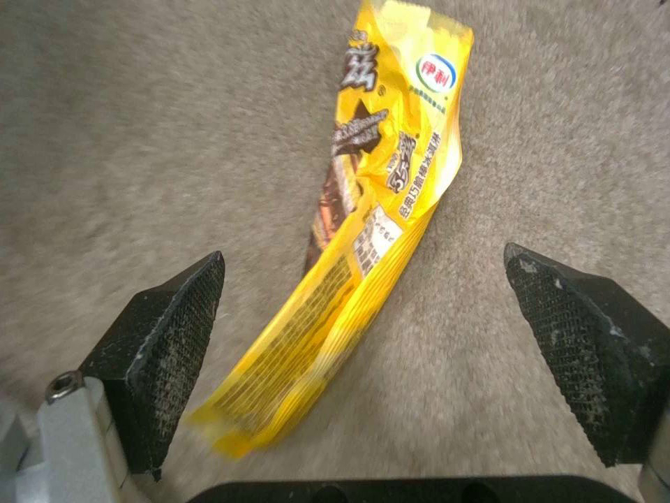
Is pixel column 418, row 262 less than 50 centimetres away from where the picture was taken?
Yes
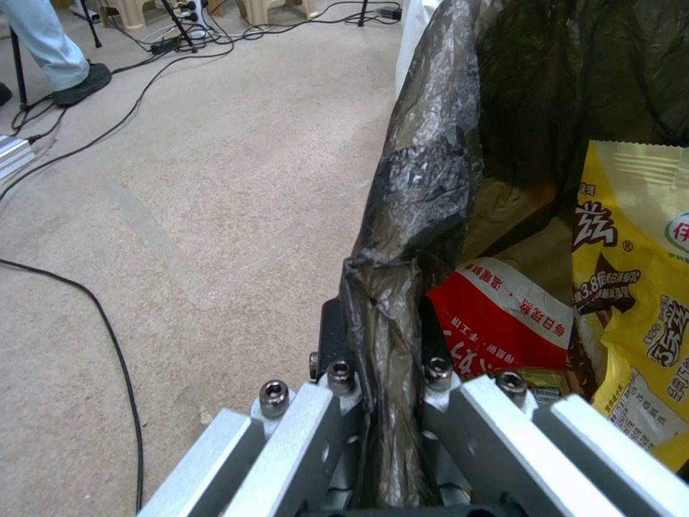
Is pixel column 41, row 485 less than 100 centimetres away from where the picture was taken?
Yes
